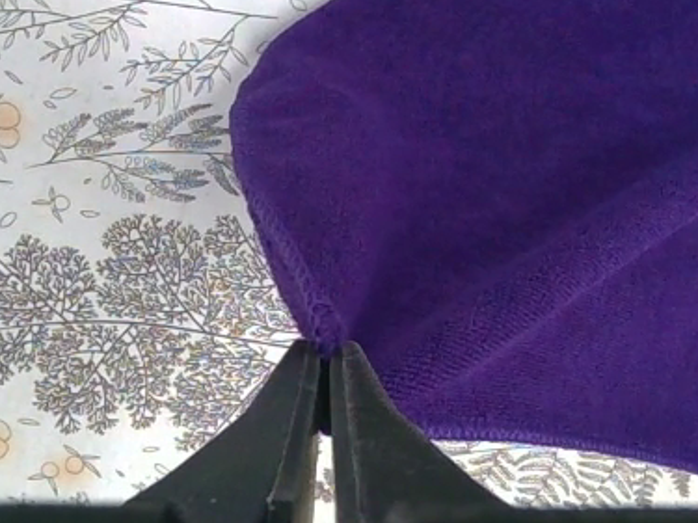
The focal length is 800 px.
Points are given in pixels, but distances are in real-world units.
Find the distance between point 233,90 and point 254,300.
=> Approximately 7.9 centimetres.
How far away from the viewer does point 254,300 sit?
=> Approximately 30.1 centimetres.
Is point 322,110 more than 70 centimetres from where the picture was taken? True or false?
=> False.
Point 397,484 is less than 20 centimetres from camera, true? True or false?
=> True.
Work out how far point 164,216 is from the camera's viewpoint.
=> Approximately 29.5 centimetres.
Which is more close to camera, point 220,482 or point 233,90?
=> Point 220,482.
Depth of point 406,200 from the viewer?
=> Approximately 29.8 centimetres.
